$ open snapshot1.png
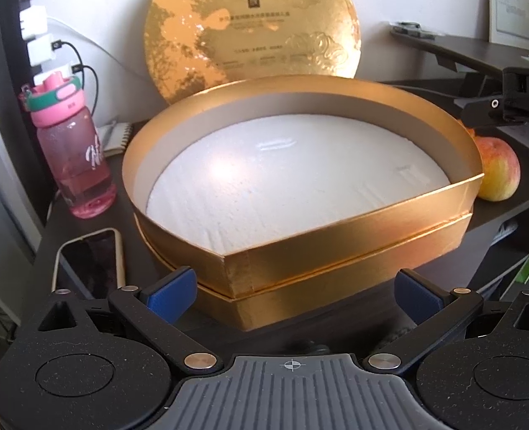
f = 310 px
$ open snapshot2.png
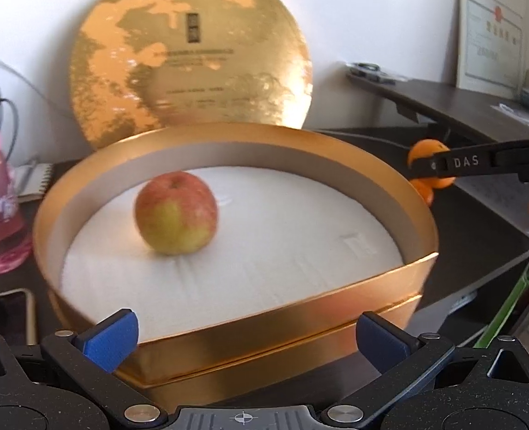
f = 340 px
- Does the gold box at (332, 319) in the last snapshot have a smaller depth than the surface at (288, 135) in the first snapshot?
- Yes
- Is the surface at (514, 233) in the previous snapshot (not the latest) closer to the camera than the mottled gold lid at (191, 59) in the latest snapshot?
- No
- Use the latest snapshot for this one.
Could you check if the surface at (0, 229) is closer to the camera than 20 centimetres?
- No
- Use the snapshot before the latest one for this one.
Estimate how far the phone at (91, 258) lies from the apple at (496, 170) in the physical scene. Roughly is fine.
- 44 centimetres
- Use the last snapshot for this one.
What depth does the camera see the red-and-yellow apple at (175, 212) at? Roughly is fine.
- 28 centimetres
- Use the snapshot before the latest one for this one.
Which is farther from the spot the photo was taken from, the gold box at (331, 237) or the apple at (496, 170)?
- The apple
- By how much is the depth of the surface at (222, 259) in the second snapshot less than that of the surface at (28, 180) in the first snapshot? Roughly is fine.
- 7 centimetres
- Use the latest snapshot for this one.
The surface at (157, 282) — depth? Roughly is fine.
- 29 centimetres
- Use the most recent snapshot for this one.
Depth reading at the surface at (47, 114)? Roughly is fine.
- 47 centimetres
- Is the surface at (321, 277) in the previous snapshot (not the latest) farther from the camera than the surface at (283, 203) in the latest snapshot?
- No
